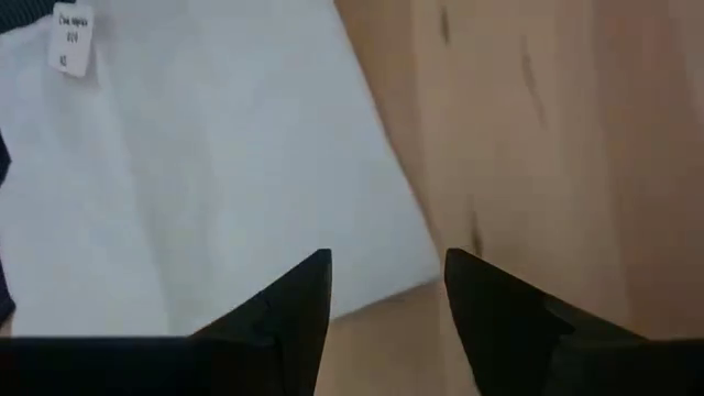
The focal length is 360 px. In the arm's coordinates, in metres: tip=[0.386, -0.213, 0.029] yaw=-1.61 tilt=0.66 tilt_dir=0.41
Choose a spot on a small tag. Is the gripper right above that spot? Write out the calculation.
Small tag: pixel (72, 20)
Spot straight below the gripper: (407, 265)
Gap right in the image ≈ -0.186 m
Gap up in the image ≈ 0.141 m
Image right, in the arm's axes = (cos(yaw), sin(yaw)) = (cos(-1.61), sin(-1.61)) = (-0.039, -0.999)
Image up, in the arm's axes = (-sin(yaw), cos(yaw)) = (0.999, -0.039)
Move = gap right × image right + gap up × image up = -0.186 × (-0.039, -0.999) + 0.141 × (0.999, -0.039) = (0.148, 0.180) m
New position = tip + move = (0.386, -0.213) + (0.148, 0.180) = (0.534, -0.033) m
Distance to move = √(0.148² + 0.180²) = 0.233 m
Lined up (within 0.02 m)? 0.233 ≥ 0.02, so no
